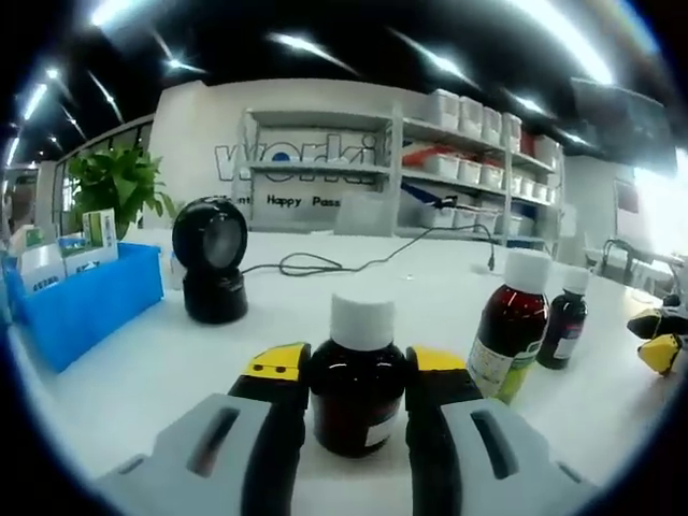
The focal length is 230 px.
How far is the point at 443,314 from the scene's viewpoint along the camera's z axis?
26.8 cm

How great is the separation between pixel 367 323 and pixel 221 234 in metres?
0.20

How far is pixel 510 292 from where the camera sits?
10.2 centimetres

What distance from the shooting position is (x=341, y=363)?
0.08m

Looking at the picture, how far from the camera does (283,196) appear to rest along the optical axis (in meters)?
2.27

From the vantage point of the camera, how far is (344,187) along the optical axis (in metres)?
2.33

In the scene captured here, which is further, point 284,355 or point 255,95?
point 255,95

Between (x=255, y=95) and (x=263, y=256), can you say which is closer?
(x=263, y=256)

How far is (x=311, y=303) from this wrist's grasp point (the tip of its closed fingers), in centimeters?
17.6

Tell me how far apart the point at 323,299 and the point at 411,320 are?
0.406ft

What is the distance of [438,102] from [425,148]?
0.54 metres

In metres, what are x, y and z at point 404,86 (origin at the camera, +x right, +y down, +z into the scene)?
(0.616, -1.861, 2.022)

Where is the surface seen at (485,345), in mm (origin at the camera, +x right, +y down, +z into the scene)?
(77, 54, 105)

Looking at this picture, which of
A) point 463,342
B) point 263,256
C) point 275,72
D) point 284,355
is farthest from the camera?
point 275,72

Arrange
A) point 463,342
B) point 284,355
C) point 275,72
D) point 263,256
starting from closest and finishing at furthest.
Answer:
point 284,355 → point 463,342 → point 263,256 → point 275,72

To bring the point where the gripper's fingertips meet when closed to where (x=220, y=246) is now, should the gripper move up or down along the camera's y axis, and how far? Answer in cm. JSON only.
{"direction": "up", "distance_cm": 5.6}

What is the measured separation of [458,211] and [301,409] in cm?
226.8

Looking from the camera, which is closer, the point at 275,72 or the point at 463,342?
the point at 463,342

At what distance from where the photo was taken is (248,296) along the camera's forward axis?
0.971ft

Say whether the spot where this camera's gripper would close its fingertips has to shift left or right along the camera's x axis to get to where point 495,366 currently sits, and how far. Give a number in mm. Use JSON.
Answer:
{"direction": "right", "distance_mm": 84}

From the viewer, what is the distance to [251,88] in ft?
6.98

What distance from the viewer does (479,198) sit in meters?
2.15

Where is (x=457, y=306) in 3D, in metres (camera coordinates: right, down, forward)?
(0.151, 0.078, 0.290)

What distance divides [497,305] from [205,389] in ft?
0.66

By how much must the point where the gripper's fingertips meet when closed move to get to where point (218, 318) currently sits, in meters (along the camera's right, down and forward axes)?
(-0.143, 0.024, 0.091)

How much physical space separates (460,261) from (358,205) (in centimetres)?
132.0

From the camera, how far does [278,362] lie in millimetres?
93
